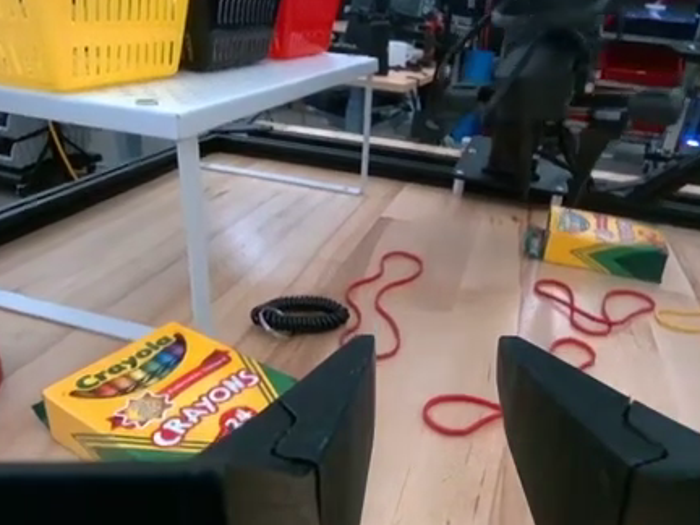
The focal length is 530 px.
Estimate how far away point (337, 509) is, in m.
0.07
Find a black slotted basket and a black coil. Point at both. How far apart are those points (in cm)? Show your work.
Black slotted basket: at (234, 8), depth ≈ 34.6 cm
Black coil: at (295, 315), depth ≈ 33.2 cm
Offset in the image plane ≈ 20.6 cm
Depth offset = 34.6 − 33.2 = 1.4 cm
Distance = √(offset in the image plane² + depth offset²) = √(20.6² + 1.4²) = 20.6 cm
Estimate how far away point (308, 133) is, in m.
0.71
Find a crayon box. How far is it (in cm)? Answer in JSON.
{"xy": [148, 405], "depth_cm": 22.4}
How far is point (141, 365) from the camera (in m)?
0.25
